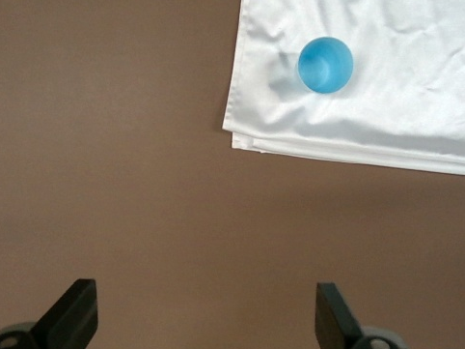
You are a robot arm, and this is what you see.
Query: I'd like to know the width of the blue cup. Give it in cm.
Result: 7.2
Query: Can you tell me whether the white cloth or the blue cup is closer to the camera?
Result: blue cup
